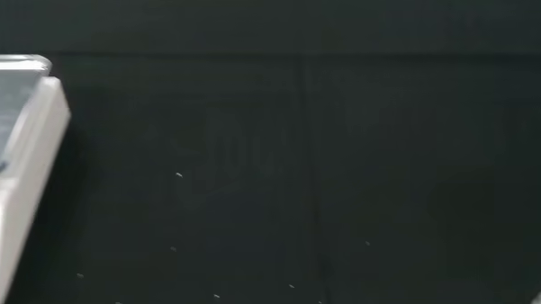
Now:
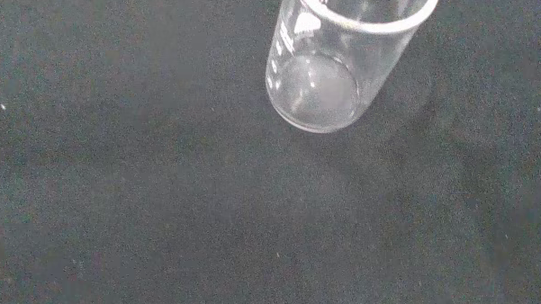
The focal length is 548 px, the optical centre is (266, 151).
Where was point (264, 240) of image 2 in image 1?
out of view
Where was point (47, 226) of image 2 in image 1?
out of view
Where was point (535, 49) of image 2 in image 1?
out of view
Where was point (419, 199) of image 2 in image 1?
out of view
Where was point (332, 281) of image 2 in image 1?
out of view
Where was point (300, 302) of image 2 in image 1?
out of view
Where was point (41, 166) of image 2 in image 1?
out of view
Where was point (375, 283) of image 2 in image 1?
out of view
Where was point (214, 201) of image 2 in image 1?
out of view
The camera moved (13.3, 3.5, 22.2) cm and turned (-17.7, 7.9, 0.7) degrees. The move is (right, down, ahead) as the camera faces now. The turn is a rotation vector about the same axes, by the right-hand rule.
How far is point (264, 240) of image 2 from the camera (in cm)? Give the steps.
Match in image 1: out of view, so can't triangulate
Depth by eye ≈ 22.9 cm
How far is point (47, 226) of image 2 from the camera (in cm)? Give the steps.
Match in image 1: out of view, so can't triangulate
Depth by eye ≈ 21.9 cm
